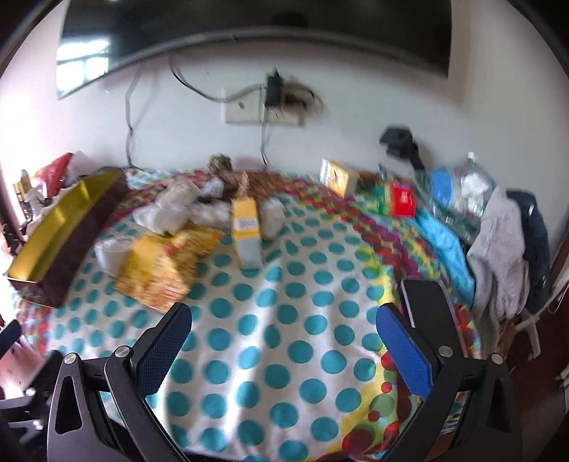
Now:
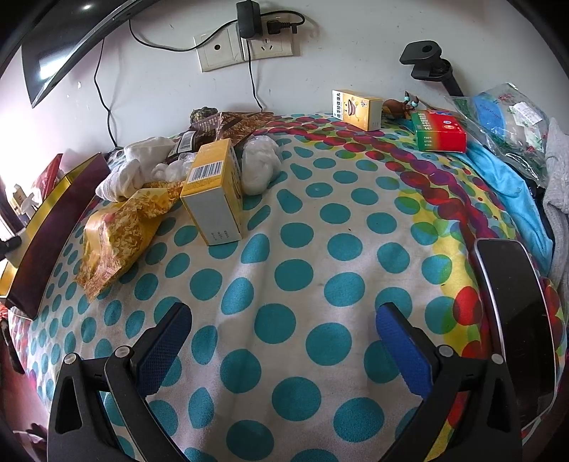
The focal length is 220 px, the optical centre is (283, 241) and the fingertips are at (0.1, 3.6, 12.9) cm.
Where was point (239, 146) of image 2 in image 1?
[259, 205]
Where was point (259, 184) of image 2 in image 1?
[273, 234]
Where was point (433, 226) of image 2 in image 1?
[376, 269]
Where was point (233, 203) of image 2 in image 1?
[261, 246]
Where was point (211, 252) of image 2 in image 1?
[243, 274]
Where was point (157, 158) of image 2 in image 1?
[192, 199]
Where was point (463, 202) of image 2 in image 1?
[400, 255]
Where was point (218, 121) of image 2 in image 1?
[242, 179]
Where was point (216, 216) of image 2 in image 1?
[252, 253]
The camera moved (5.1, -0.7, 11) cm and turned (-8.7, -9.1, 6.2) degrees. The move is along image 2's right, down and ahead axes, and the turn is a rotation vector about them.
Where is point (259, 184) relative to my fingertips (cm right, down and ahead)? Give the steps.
Same point in image 1: (273, 234)
Lens distortion: small
Corrected for the turn = (273, 234) rotated by (8.7, 9.1, -6.2) degrees = (306, 199)
Parallax in x = 306 - 259 = 47 px
Pixels from centre = 306 - 283 = 23 px
Depth = (focal length * move right - pixels from centre * move ahead) / parallax = (220 * 5.1 - 23 * 11) / 47 = (1122 - 253) / 47 = 869 / 47 = 18.5 cm
Right of the camera: about -2.1 cm
Down from the camera: about -4.9 cm
From the fingertips = (right, down, depth) - fingertips = (-2.1, -4.9, 18.5) - (0.1, 3.6, 12.9) = (-2.2, -8.5, 5.6) cm
Would the fingertips close on that exact spot? no
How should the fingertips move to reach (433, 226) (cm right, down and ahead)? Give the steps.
Same point in image 1: (376, 269)
Lens distortion: too large to triangulate
Estimated depth: about 14.7 cm
Right of the camera: about 12.1 cm
Down from the camera: about -1.2 cm
From the fingertips = (right, down, depth) - fingertips = (12.1, -1.2, 14.7) - (0.1, 3.6, 12.9) = (12.0, -4.8, 1.8) cm
Would the fingertips close on that exact spot? no
